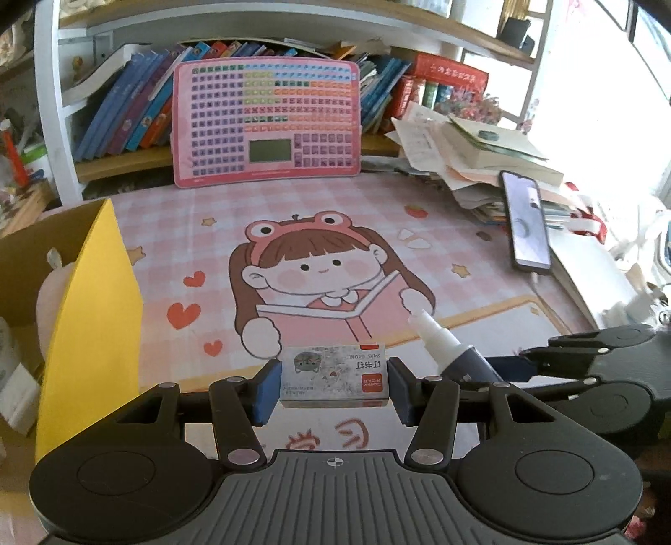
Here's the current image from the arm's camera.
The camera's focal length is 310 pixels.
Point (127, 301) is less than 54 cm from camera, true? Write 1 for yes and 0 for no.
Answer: 1
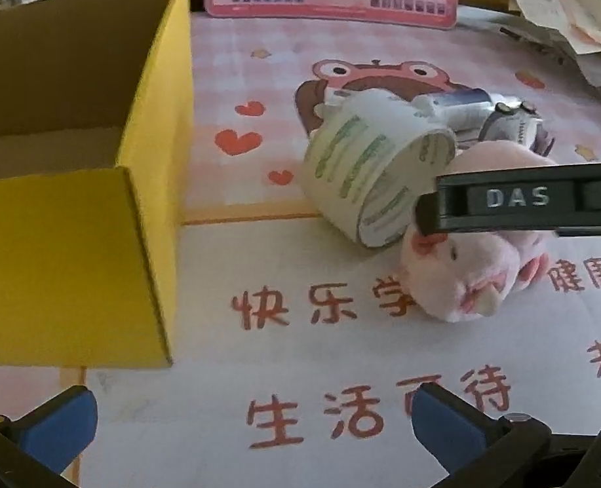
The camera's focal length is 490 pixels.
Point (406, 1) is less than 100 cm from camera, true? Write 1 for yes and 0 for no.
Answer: 1
